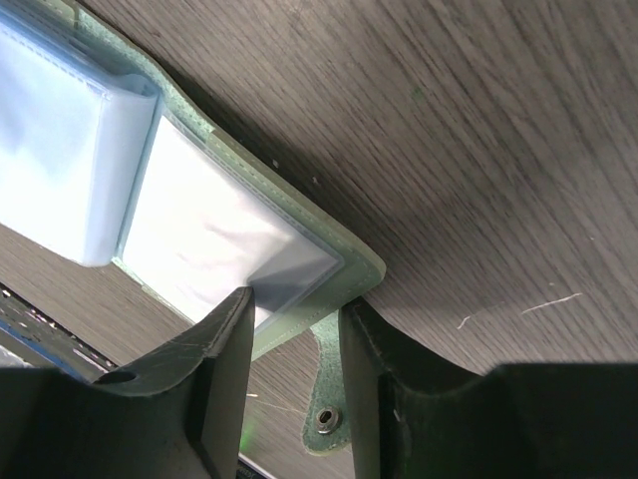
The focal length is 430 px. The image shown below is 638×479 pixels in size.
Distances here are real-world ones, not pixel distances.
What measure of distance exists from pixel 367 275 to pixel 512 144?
5.2 cm

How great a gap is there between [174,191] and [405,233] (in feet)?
0.23

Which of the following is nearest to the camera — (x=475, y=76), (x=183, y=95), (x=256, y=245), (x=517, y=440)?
(x=517, y=440)

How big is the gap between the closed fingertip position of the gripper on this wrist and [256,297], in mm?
13

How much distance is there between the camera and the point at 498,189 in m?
0.10

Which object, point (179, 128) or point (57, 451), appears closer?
point (57, 451)

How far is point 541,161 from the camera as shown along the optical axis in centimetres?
9.4

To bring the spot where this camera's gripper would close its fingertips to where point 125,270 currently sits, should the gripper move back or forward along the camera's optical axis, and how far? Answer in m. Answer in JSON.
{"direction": "forward", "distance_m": 0.025}

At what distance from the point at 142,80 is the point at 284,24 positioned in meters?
0.04

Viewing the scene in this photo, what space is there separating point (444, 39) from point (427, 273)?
0.07m

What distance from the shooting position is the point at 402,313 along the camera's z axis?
0.14m

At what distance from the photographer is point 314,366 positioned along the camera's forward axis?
0.19 meters

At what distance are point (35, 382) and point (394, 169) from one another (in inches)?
3.52

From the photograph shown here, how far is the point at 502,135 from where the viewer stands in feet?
0.30

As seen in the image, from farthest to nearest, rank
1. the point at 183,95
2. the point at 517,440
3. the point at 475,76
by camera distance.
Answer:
the point at 183,95, the point at 475,76, the point at 517,440

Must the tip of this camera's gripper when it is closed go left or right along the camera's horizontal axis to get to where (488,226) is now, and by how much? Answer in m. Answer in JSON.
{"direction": "right", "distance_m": 0.051}

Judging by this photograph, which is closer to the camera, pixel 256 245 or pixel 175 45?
pixel 175 45

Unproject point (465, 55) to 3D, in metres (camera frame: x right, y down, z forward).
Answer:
(0.028, -0.036, 0.084)

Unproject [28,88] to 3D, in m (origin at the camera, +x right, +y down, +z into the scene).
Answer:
(-0.077, -0.040, 0.111)

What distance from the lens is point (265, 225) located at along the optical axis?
12.4 cm

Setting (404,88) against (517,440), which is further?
(404,88)

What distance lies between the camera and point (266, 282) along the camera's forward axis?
14.2 cm

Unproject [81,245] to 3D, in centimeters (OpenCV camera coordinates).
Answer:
(-8.7, 0.2, 15.4)

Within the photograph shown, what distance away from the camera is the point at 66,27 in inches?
4.18

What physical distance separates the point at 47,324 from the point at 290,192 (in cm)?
24.4

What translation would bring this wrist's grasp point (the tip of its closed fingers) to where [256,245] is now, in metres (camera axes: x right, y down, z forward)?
(-0.010, -0.018, -0.018)

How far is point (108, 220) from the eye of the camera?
0.470 ft
